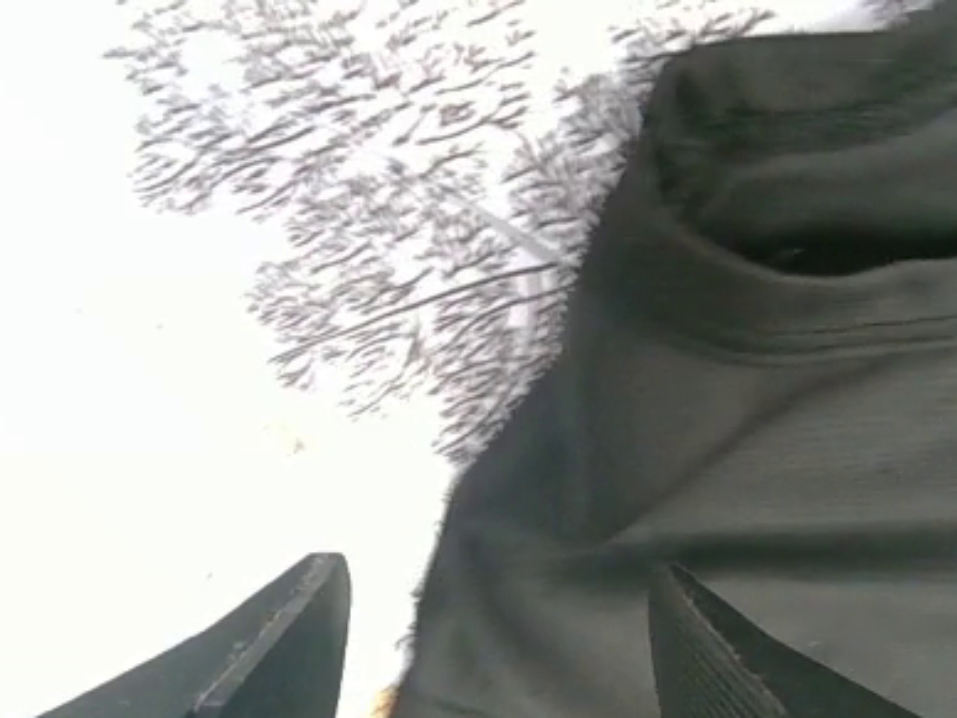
State whether the black cloth at (931, 361) appears left or right of the gripper.
=> right
How far away along the pointing direction is the black cloth at (931, 361) from the gripper fingertips, in centimetres?
=> approx. 1.3 centimeters
